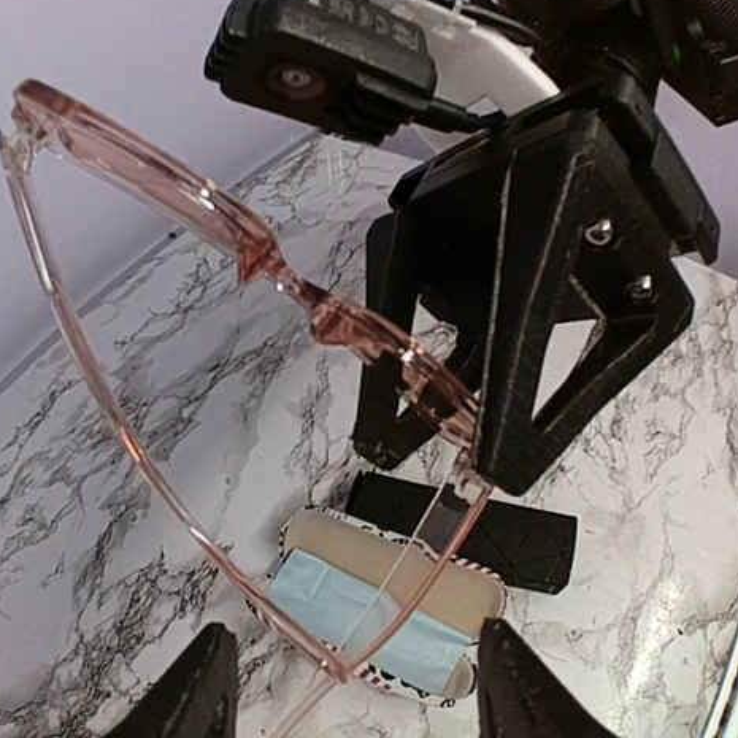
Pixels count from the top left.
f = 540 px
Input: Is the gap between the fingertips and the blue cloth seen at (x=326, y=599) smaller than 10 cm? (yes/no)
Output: no
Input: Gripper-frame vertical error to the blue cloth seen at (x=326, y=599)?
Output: 20.1 cm down
